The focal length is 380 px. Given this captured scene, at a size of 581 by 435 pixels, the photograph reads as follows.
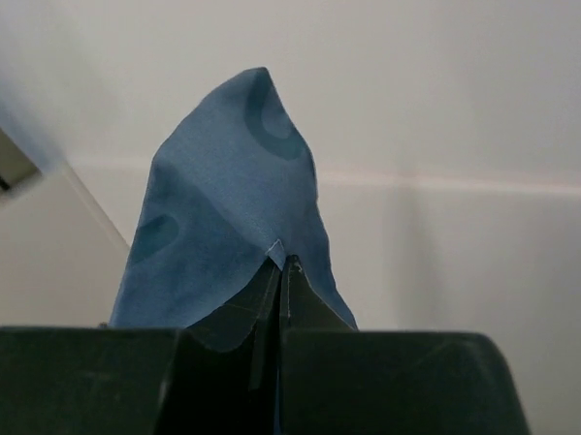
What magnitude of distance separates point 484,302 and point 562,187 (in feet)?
0.490

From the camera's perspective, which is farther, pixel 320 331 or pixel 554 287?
pixel 554 287

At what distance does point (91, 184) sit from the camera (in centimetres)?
59.9

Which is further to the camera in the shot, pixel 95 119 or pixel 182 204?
pixel 95 119

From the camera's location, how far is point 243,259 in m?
0.136

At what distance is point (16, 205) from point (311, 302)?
56.5 cm

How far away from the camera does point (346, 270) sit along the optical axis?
1.449 ft

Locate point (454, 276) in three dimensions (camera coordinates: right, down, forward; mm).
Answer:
(164, 59, 378)

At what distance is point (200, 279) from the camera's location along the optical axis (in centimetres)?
14.2

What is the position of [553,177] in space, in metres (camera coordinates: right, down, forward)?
(0.197, -0.030, 0.278)

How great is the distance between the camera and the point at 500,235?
12.92 inches

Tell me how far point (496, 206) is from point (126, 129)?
0.420 metres

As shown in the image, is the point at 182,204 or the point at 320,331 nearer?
the point at 320,331

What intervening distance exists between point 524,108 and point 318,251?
207 mm

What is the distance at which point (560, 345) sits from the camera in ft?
1.223

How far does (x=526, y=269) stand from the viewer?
337mm

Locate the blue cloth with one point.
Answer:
(226,207)

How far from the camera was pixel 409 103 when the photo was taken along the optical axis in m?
0.291
